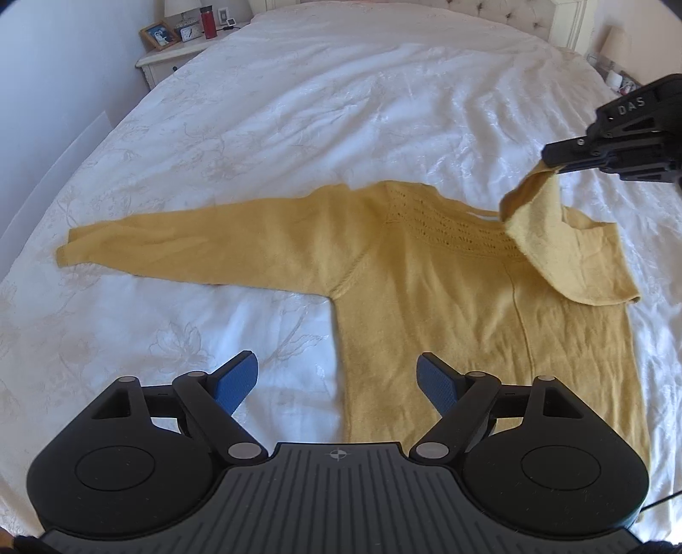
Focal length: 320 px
Estimate the distance from the camera to the surface at 432,417. Answer in cm.

approximately 26.1cm

Which has the larger distance to the camera, the surface at 96,272 or the surface at 412,468?

the surface at 96,272

In this picture, how far from the camera is the surface at 325,269 (cm)?

approximately 33.6cm

Looking at this photo, what's the depth of the surface at 174,252 (cm)?

approximately 34.1cm

Depth reading at the surface at 294,297 (cm)?

approximately 31.9cm

Please verify whether the lens is less than 70cm from the surface at 241,292. True or false?

true

Can you measure the surface at 96,272 to the surface at 412,468 (cm)?

approximately 42.6cm

